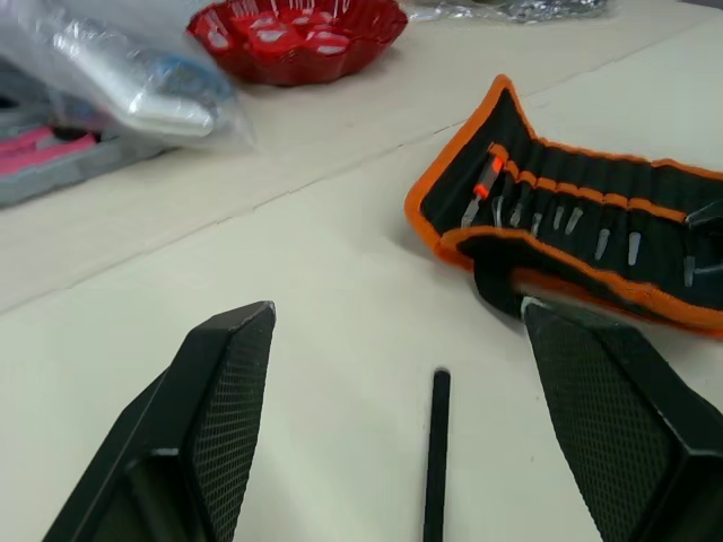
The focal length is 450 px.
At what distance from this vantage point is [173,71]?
0.344m

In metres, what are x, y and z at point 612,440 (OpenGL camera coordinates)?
(0.039, -0.027, -0.069)

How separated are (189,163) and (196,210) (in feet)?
0.235

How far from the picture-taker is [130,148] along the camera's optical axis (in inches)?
13.84

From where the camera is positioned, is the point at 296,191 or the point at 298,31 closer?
the point at 296,191

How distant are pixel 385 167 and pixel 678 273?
20.5cm

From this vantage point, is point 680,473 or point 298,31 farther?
point 298,31

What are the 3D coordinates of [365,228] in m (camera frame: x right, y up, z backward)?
(0.003, 0.027, -0.294)

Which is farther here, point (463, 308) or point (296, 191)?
point (296, 191)

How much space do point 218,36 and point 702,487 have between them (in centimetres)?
56.9

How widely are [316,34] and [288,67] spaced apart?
4.11 inches

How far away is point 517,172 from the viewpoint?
31.0 centimetres

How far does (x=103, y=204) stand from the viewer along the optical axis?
0.333 m

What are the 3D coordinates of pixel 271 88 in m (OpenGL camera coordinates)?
(-0.095, 0.193, -0.473)

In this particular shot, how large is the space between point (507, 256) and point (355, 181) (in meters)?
0.139

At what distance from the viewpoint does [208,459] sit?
2.45 inches

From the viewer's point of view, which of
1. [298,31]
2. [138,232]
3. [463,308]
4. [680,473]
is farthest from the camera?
[298,31]

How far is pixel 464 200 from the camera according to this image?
27.6cm

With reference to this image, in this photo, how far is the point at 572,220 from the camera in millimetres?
278

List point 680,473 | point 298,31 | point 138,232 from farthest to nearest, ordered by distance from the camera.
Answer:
point 298,31, point 138,232, point 680,473

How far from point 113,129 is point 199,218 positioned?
0.312 feet

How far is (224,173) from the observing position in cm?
35.6

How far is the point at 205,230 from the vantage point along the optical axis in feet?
0.996
